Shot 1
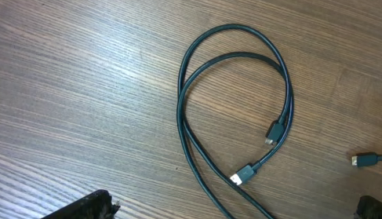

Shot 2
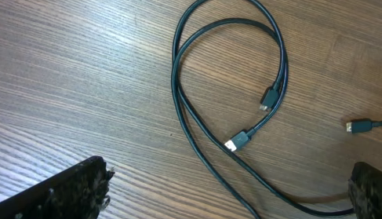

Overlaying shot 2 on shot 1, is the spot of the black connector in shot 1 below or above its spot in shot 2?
below
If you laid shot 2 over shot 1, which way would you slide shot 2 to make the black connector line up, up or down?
down
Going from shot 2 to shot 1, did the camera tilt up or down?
up
